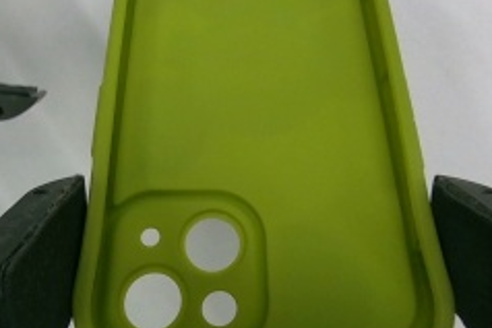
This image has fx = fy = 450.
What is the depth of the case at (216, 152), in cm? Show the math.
True span ≈ 6.7 cm
Edges: (91, 152), (420, 152)
Span in the image = 420 - 91 = 329 px
Depth = focal length · true span / span in the image = 450 · 6.7 / 329 = 9.2 cm
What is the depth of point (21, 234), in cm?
6.8
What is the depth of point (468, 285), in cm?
8.0
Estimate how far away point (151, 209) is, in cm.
9.1
